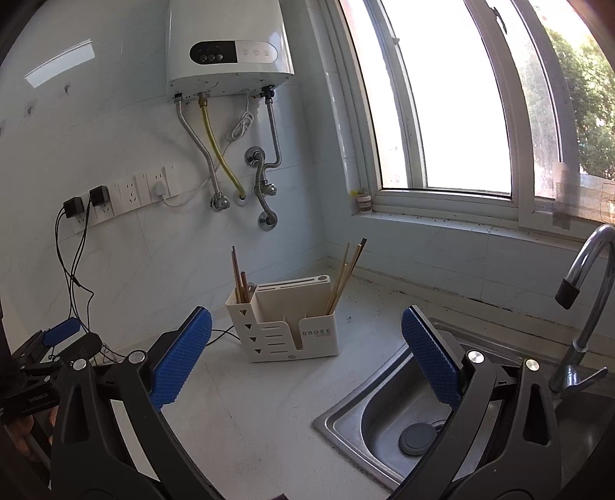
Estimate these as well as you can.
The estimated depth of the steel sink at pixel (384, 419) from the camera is 37.2 cm.
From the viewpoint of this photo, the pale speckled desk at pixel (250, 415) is 34.9 cm away.
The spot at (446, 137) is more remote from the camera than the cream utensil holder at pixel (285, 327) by 7.3 cm.
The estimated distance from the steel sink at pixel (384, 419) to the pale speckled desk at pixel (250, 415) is 27.5 cm.
